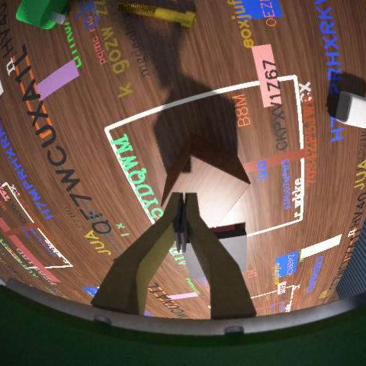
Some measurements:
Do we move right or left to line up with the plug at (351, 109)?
right
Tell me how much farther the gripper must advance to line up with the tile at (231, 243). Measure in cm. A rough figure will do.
around 4 cm
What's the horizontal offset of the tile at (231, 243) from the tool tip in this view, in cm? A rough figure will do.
right: 3 cm
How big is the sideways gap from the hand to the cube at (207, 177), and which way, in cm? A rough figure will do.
right: 1 cm
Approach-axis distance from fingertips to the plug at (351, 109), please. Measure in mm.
around 44 mm
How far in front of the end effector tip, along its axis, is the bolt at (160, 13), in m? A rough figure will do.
around 0.05 m
